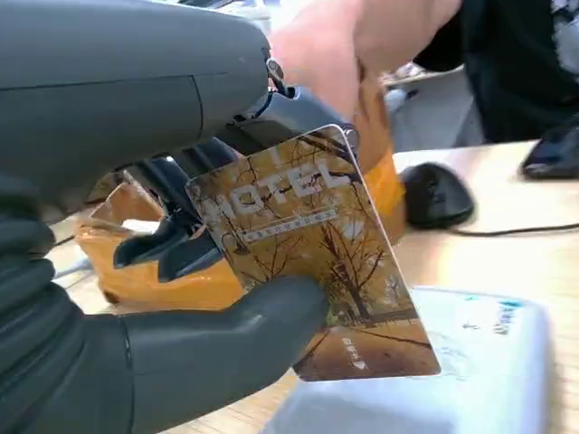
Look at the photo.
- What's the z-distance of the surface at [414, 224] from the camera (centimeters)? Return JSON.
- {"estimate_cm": 32.6}
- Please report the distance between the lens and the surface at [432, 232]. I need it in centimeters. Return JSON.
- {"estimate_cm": 31.3}
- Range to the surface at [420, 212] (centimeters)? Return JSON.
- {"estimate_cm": 32.4}
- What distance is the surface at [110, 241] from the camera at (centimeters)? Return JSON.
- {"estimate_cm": 30.1}
